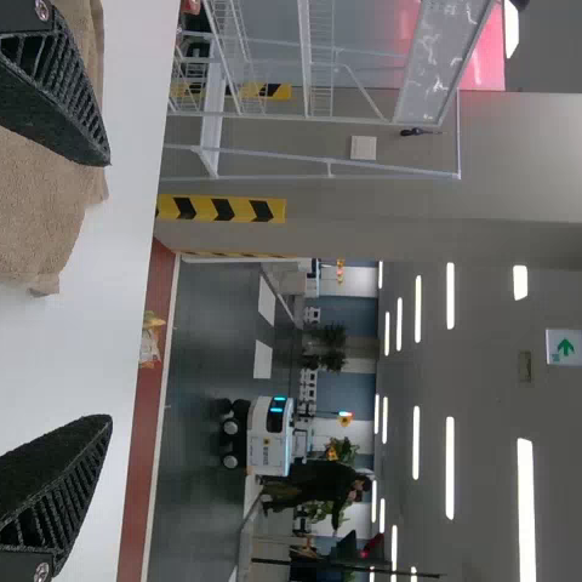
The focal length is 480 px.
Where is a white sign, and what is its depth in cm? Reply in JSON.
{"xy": [565, 344], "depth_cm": 299.7}
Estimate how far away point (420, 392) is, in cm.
823.8
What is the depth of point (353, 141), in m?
2.323
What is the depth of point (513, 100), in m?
2.310
